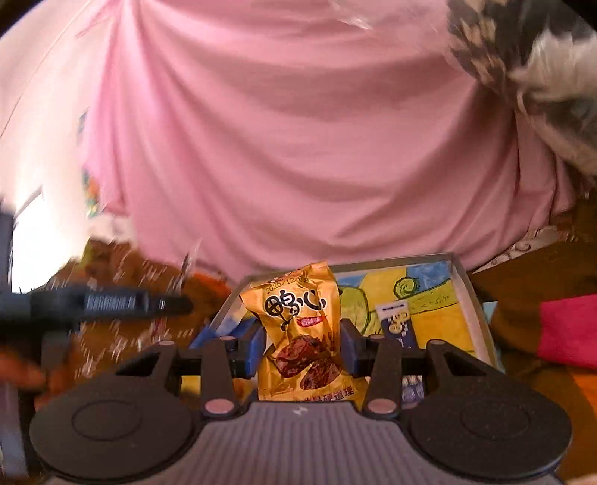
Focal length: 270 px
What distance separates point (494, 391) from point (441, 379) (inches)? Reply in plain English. I'd say 0.6 inches.
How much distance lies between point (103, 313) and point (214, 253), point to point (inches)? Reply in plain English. About 13.9 inches, straight-line.
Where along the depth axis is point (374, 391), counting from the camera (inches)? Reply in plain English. I'd say 2.4 inches.
